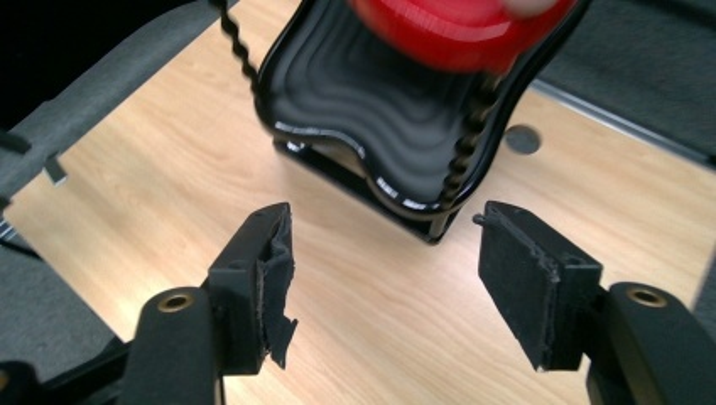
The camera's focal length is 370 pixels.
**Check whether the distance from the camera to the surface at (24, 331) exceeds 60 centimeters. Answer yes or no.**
Yes.

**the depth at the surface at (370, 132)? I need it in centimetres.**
37

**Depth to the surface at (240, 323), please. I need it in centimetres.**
7

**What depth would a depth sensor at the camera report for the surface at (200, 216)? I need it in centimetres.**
49

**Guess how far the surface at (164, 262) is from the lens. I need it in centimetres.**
47

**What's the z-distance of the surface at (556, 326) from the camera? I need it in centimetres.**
7

